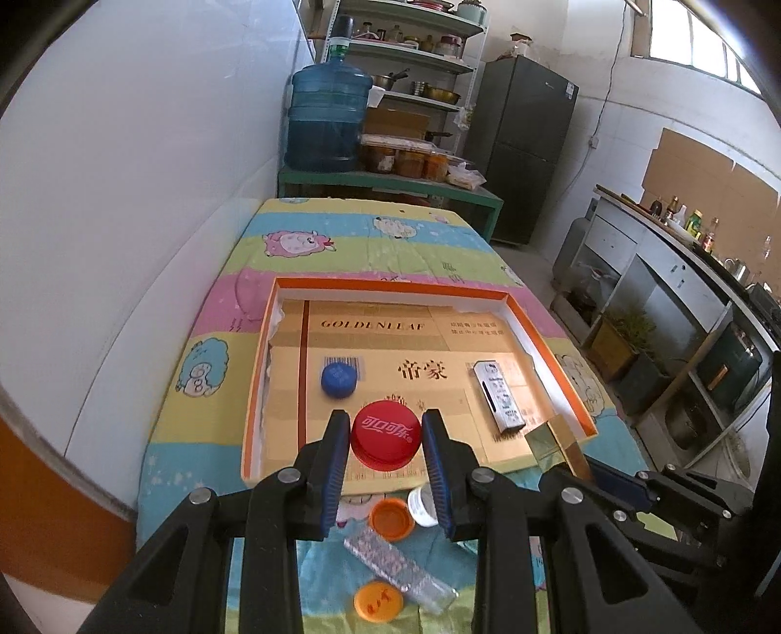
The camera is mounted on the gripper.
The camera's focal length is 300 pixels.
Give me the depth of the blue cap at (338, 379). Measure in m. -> 0.245 m or so.
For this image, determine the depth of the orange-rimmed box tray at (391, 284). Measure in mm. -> It's about 350 mm away.
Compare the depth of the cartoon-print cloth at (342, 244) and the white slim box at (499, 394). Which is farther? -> The cartoon-print cloth sits farther back.
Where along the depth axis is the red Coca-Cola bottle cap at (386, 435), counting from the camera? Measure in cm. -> The red Coca-Cola bottle cap at (386, 435) sits about 11.9 cm away.
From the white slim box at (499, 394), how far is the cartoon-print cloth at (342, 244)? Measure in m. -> roughly 0.348 m
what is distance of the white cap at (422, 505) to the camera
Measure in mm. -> 174 mm, roughly.
